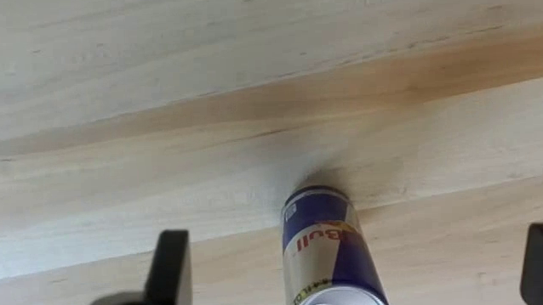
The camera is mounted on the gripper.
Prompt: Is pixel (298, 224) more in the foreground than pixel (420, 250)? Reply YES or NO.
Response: YES

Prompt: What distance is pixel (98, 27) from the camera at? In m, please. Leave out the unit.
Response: 0.392

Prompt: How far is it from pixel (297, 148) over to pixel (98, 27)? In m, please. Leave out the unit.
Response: 0.151

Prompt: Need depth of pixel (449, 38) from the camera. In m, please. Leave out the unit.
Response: 0.400

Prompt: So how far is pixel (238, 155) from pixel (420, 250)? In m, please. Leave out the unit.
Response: 0.147

